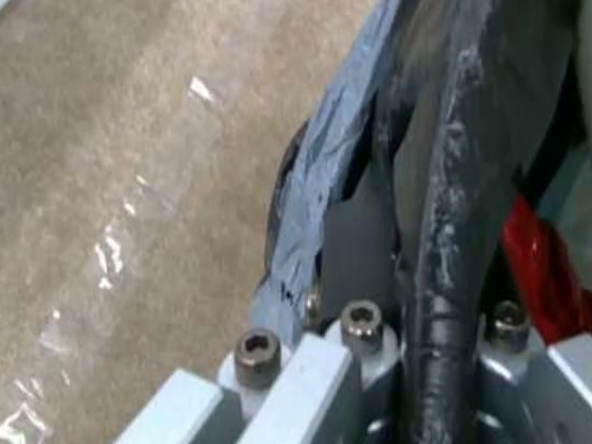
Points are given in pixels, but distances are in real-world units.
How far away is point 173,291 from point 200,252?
0.039 metres

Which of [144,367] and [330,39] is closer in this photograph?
[144,367]

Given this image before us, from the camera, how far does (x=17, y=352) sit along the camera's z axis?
48.0 cm

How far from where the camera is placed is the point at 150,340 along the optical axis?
50.5cm

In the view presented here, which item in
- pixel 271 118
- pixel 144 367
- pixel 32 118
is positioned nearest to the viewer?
pixel 144 367

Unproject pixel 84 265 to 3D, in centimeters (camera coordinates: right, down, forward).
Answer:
(-19.7, 3.0, 51.7)

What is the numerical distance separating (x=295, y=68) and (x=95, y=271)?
288 millimetres

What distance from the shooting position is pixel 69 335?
49.4 centimetres

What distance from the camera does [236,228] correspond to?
55.9cm

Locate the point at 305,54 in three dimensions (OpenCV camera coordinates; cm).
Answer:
(1.3, -15.9, 65.6)

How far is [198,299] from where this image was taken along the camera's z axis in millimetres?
527

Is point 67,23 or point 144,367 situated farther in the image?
point 67,23

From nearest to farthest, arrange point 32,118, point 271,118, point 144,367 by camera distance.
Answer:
point 144,367 → point 32,118 → point 271,118

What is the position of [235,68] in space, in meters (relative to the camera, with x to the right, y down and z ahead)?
(-0.070, -0.138, 0.627)

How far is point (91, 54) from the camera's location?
595 millimetres

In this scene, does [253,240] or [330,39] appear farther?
[330,39]

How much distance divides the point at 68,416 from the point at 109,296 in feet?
0.279

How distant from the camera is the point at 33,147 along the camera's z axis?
545 mm

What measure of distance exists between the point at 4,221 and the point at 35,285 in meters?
0.058

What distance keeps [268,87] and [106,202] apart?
0.676 ft

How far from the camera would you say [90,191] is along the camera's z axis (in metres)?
0.542

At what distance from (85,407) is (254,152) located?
25.3 centimetres

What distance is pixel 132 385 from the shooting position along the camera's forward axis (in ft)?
1.603
